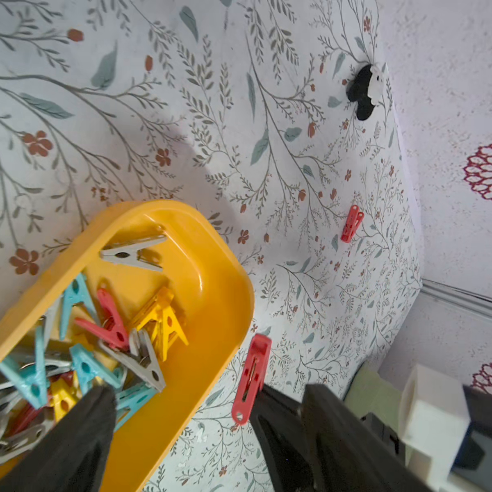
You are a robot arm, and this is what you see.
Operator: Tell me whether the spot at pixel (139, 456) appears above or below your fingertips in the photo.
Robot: The spot at pixel (139, 456) appears below the fingertips in the photo.
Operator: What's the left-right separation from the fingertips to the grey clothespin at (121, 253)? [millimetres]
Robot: Maybe 76 mm to the left.
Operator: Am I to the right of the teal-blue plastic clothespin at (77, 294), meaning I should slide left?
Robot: yes
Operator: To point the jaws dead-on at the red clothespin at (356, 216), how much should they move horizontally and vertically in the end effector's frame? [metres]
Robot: The sideways and vertical offset from the gripper's axis to the red clothespin at (356, 216) is 0.23 m to the right and 0.07 m down.
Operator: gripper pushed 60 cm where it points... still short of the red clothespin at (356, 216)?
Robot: no
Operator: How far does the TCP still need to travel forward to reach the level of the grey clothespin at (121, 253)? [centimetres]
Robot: Estimated 13 cm.
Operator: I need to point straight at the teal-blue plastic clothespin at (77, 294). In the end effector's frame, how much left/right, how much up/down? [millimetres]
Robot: Move the gripper 102 mm to the left and 36 mm down.
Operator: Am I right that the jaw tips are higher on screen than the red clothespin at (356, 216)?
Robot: No.
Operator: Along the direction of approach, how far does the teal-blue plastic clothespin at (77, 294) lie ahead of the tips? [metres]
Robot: 0.11 m more.
